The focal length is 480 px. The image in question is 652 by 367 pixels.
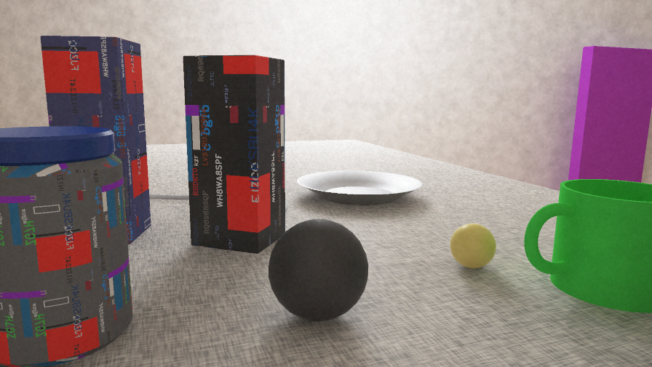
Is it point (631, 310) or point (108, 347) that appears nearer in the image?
point (108, 347)

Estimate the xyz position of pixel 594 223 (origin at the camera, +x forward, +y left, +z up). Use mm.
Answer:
(352, -198, -29)

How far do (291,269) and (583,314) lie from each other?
0.215 meters

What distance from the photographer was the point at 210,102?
0.444 meters

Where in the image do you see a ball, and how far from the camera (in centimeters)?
(318,269), 29.4 centimeters

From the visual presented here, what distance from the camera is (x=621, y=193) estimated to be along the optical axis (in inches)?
16.25

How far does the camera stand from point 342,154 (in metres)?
1.187

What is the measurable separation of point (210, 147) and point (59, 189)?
20.7 cm

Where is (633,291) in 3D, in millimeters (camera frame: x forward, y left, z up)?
(344, -223, -78)

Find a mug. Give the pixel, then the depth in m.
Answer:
(599,242), 0.351 m

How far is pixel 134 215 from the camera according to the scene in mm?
493

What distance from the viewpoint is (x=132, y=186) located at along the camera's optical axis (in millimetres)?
487

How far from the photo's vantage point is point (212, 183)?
1.508 feet

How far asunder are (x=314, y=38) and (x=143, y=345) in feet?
8.915

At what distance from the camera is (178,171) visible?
90.7cm

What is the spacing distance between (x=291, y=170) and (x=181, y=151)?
1.332 feet

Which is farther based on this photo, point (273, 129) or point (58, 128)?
point (273, 129)

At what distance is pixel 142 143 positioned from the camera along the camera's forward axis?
1.691 ft

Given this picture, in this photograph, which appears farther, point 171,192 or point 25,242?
point 171,192

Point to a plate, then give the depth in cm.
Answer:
[359, 186], 76.7 cm
